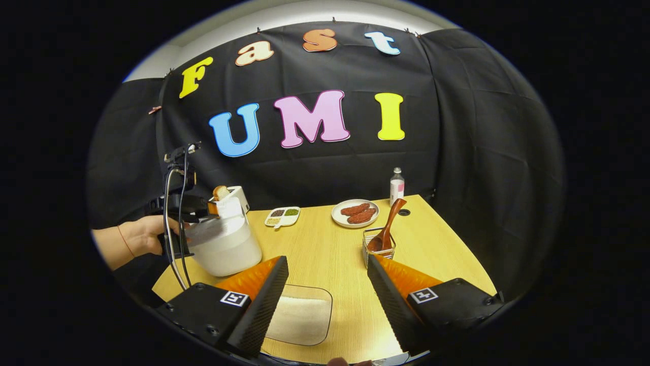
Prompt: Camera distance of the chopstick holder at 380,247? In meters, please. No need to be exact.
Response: 0.37 m

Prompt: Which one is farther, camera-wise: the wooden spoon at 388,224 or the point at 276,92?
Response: the point at 276,92

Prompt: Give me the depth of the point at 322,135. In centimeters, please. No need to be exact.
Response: 78 cm

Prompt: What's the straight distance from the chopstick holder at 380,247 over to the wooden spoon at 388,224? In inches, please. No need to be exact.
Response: 3 in

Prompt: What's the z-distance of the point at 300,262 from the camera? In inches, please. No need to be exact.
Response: 18 in

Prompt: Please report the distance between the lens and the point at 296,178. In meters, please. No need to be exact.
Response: 0.86 m

